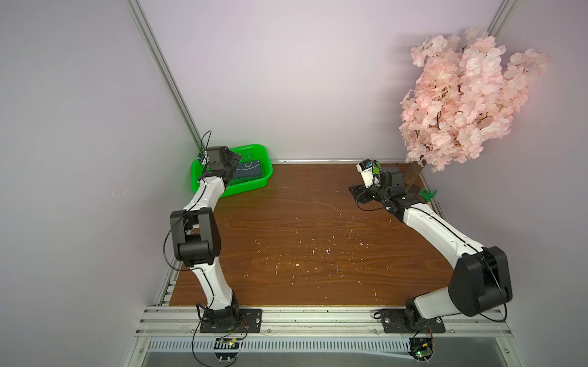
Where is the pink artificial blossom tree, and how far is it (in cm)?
(448, 111), 68.9 cm
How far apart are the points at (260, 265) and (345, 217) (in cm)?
41.9
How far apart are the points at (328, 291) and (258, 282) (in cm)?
26.4
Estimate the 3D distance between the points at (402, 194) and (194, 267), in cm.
60.2
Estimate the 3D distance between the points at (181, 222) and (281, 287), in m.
0.484
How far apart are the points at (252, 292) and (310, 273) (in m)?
0.223
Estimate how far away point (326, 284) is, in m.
0.826
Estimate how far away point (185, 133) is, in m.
1.070
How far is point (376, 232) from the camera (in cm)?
95.6
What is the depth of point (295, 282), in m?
0.830
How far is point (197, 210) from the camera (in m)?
0.538
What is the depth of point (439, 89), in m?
0.676
